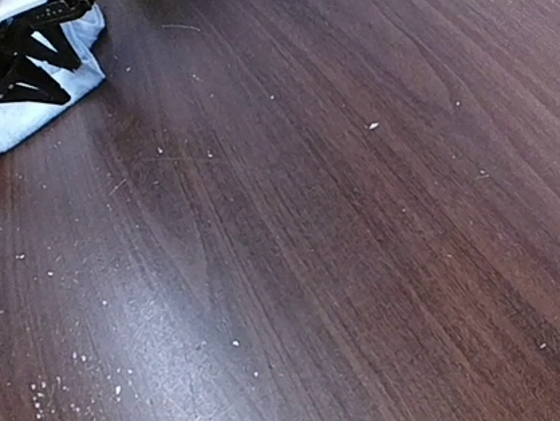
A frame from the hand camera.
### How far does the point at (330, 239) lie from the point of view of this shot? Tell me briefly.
About 24.9 centimeters.

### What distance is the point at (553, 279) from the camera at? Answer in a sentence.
I'd estimate 19.2 centimeters.

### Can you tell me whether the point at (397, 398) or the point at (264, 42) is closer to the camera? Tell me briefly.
Should be the point at (397, 398).

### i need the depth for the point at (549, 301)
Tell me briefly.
Close to 18.9 centimeters.

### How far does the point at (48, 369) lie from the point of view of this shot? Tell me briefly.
Depth: 29.4 centimeters.

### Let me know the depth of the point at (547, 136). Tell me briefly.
Close to 22.3 centimeters.

